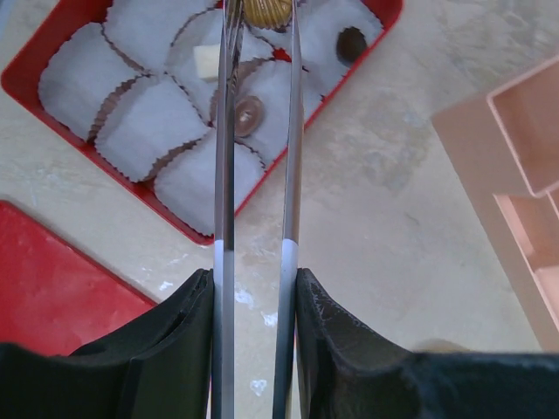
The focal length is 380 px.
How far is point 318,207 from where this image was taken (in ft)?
1.160

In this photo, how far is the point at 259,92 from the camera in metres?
0.334

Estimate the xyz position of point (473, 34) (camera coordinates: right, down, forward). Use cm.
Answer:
(18.2, -16.4, 35.2)

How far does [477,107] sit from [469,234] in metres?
0.135

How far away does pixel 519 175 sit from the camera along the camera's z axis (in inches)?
10.89

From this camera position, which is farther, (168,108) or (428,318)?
(428,318)

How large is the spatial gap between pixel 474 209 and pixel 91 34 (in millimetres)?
381

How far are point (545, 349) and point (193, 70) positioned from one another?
432 mm

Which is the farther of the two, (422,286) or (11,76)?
(422,286)

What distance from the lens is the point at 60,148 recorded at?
33.4 cm

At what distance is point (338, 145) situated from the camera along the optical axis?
35.1 cm

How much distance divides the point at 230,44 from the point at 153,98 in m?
0.191

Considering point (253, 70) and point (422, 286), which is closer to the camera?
point (253, 70)

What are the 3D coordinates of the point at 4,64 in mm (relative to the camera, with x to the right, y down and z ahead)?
(-242, -128, 326)

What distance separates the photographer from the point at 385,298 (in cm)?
36.4

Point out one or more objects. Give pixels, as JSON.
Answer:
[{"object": "caramel chocolate", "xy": [267, 9]}]

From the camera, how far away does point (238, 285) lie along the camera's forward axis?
1.160 ft

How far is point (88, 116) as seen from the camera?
12.76 inches
